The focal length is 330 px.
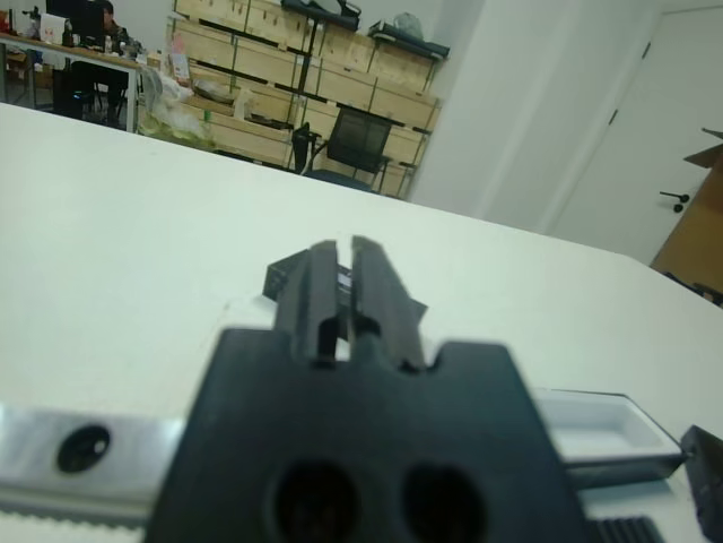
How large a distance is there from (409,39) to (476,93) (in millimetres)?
606

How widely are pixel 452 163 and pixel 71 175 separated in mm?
2510

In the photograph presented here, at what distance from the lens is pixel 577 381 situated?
25.6 centimetres

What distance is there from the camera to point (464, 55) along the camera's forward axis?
7.189ft

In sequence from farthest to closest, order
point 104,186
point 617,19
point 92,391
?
point 617,19 > point 104,186 > point 92,391

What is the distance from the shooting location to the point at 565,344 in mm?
308

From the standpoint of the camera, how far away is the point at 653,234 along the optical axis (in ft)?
6.27

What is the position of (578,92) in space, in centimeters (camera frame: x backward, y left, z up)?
(-229.9, -165.7, 126.0)

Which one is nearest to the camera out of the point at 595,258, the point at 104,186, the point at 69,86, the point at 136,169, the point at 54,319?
the point at 54,319

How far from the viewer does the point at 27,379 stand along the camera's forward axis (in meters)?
0.14

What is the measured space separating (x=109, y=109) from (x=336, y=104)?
2253 millimetres

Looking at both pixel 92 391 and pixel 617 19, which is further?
pixel 617 19

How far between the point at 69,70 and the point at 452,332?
4118mm

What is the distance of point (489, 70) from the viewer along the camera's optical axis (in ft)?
7.32

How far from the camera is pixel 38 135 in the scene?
1.439 feet

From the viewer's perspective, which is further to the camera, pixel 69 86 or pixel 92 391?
pixel 69 86

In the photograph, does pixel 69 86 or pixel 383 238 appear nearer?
pixel 383 238

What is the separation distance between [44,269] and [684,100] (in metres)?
2.97

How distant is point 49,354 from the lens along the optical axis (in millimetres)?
154

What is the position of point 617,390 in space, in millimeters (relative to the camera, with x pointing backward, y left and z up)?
(-259, -217, -93)

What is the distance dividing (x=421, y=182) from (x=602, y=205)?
4.059 ft

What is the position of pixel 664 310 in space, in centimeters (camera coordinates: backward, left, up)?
(-50.0, -49.4, -5.8)

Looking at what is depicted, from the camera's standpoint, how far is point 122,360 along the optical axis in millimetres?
163
